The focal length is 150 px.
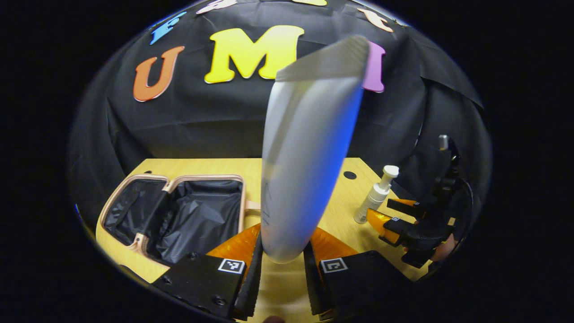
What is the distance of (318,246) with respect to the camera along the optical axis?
0.303 ft

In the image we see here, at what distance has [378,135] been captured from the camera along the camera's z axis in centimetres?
54.1

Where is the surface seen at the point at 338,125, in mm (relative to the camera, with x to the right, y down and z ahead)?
(17, -14, 44)

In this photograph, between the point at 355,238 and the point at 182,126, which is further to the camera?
the point at 182,126

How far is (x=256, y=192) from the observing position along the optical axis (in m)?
0.407

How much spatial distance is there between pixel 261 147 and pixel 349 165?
0.363 metres

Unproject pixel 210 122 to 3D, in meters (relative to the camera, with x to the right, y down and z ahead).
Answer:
(-0.276, -0.174, 0.453)

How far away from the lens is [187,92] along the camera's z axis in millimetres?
376

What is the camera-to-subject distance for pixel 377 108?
1.541 ft

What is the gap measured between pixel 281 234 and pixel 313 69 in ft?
0.302

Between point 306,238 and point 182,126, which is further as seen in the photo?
point 182,126

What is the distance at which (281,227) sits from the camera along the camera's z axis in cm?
7.1

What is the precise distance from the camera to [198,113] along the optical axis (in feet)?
1.403

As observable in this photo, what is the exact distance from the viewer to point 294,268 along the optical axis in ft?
0.670

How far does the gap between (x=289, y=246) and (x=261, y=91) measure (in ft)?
1.577

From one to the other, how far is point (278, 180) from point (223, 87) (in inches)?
19.44

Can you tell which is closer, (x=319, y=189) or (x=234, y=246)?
(x=319, y=189)

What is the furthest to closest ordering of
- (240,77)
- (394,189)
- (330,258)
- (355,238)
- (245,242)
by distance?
(394,189)
(240,77)
(355,238)
(245,242)
(330,258)

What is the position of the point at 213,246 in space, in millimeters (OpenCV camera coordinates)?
(-149, 192, 223)

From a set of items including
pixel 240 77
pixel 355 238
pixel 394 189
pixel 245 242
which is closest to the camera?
pixel 245 242

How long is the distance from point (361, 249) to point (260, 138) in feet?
1.660

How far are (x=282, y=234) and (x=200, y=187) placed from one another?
1.168 ft

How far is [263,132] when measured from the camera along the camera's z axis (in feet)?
1.651
